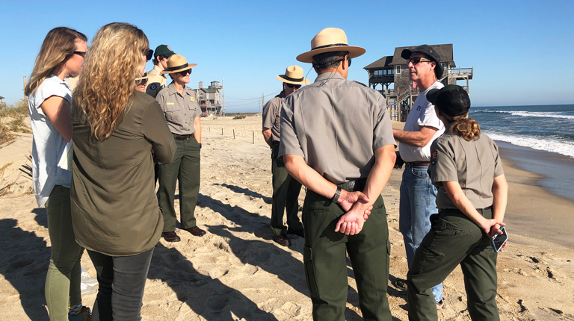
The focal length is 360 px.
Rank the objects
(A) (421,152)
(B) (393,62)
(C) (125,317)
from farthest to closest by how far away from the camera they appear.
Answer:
(B) (393,62)
(A) (421,152)
(C) (125,317)

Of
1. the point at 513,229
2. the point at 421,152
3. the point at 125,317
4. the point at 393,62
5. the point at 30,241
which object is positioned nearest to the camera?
the point at 125,317

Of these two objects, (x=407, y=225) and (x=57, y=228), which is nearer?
(x=57, y=228)

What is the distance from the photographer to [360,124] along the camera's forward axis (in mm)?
1876

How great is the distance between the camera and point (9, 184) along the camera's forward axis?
22.2ft

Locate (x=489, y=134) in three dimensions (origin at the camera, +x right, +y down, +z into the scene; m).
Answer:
(15.00, -1.91, 26.59)

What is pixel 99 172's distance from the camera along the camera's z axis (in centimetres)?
171

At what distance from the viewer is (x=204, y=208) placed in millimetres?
5578

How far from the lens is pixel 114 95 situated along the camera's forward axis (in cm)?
161

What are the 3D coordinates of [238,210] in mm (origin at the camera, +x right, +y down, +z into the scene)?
(-757, 780, 5648)

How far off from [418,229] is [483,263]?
85cm

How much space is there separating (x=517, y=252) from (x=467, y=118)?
283 centimetres

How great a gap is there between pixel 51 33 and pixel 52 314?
167 cm

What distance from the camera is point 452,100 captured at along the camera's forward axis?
7.07 ft

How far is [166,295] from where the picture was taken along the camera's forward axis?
3033 mm

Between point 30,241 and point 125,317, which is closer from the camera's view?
point 125,317

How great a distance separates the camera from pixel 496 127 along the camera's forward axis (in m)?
34.7

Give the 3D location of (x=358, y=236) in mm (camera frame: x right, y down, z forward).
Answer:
(376, 400, 1896)

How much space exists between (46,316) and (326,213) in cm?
236

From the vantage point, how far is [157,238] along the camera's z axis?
192cm

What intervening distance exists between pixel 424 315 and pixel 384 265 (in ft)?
1.67

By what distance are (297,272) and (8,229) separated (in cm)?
378
